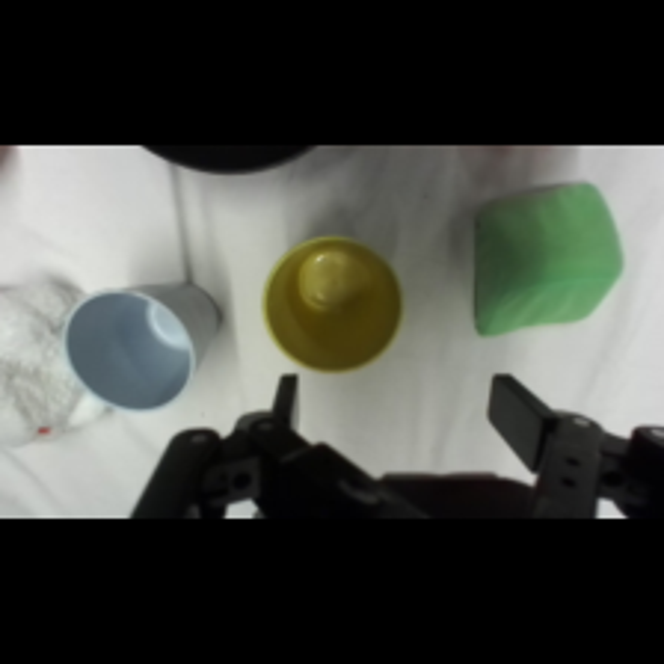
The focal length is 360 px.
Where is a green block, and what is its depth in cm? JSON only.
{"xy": [546, 256], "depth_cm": 22.4}
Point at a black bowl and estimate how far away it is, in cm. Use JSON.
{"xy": [229, 161], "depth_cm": 20.4}
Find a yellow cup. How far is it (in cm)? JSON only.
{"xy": [333, 306], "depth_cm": 27.7}
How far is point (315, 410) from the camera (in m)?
0.31
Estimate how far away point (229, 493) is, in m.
0.10
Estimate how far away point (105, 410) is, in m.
0.30
